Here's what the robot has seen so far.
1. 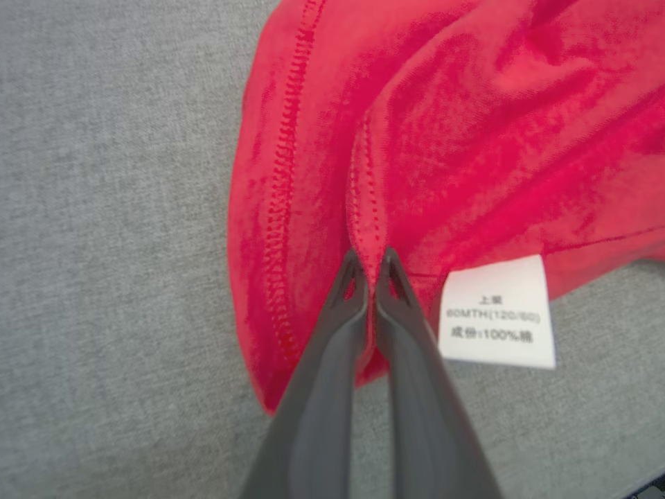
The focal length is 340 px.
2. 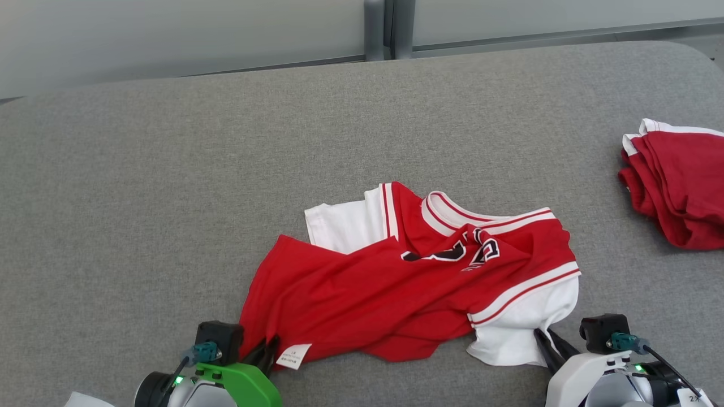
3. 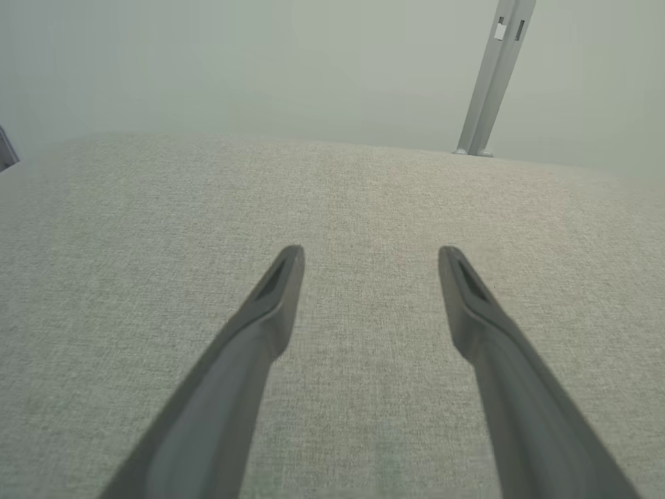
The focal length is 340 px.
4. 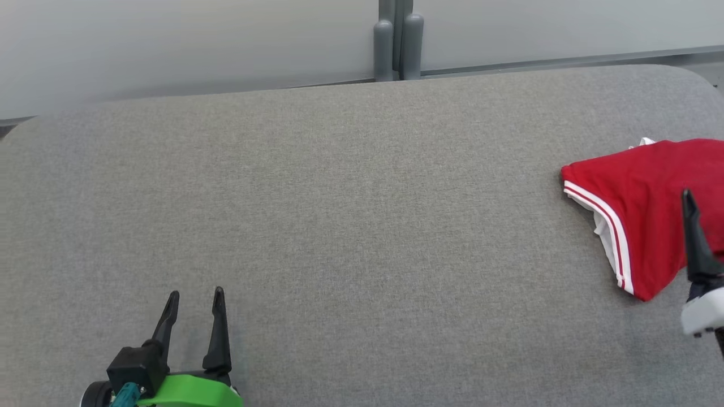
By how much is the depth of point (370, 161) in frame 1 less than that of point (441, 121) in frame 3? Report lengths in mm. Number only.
588
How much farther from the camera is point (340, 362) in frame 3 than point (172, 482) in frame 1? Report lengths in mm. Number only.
74
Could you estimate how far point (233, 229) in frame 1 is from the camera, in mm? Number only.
112
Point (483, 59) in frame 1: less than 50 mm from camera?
No.
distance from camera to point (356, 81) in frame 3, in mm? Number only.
628
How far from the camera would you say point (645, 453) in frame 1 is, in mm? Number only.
113
